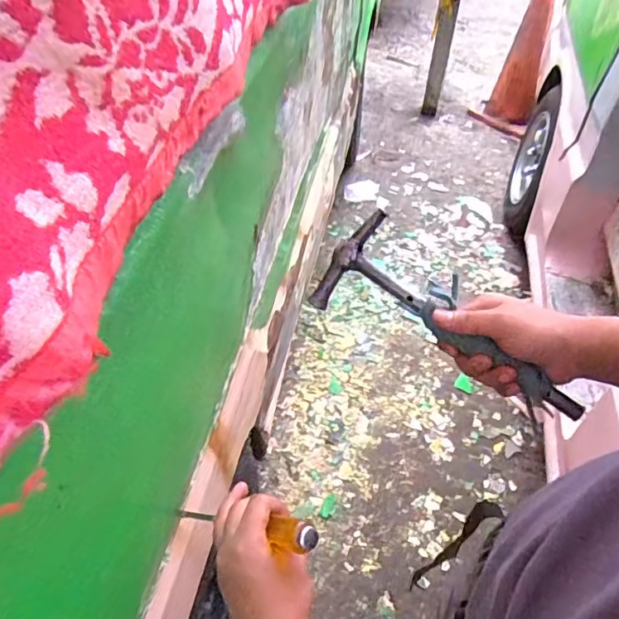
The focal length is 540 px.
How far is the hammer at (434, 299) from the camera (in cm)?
47.7
